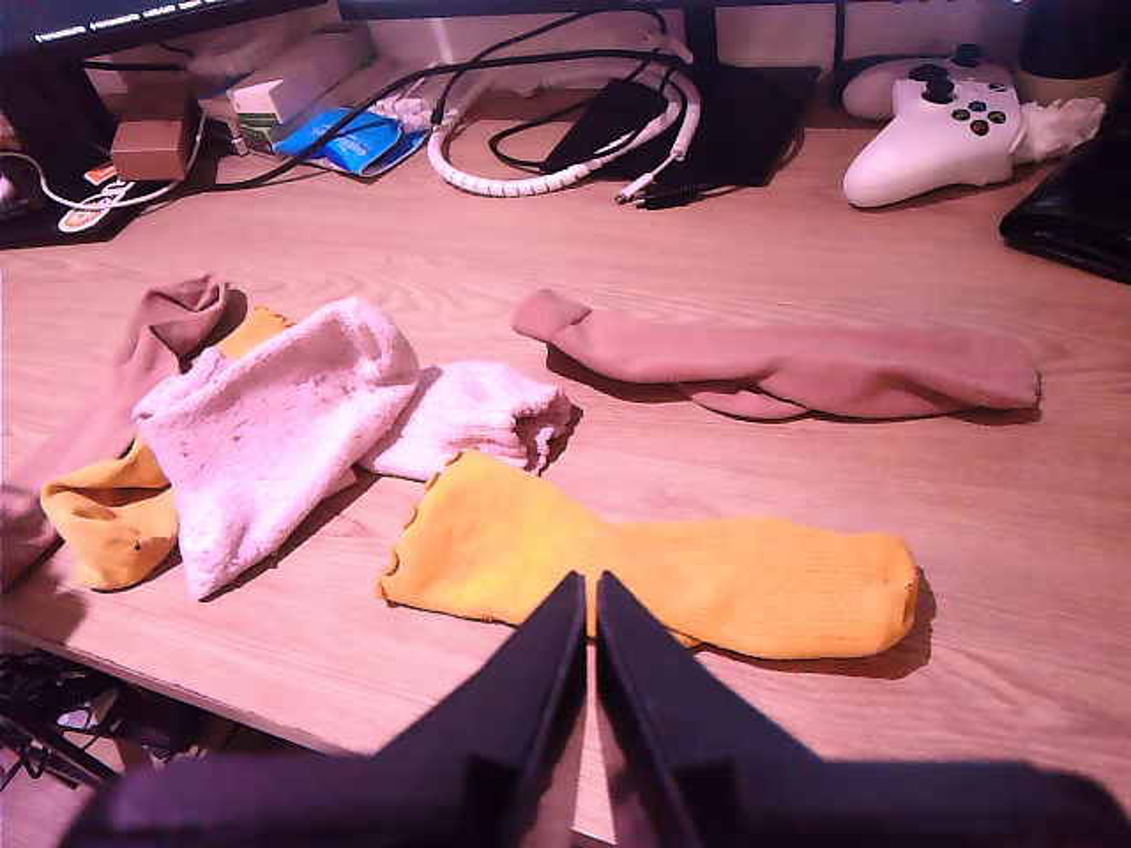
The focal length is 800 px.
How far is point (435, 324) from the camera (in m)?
0.518
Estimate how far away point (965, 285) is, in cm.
44.9
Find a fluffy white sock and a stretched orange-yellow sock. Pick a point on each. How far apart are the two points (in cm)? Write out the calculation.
Fluffy white sock: pixel (267, 426), depth ≈ 41.0 cm
Stretched orange-yellow sock: pixel (654, 566), depth ≈ 32.6 cm
Offset in the image plane ≈ 19.8 cm
Depth offset = 41.0 - 32.6 = 8.4 cm
Straight-line distance = √(offset in the image plane² + depth offset²) = √(19.8² + 8.4²) = 21.5 cm
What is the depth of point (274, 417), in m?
0.411
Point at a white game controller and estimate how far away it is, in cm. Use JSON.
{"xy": [928, 133], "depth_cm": 48.9}
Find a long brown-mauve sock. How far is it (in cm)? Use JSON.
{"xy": [796, 363], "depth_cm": 39.5}
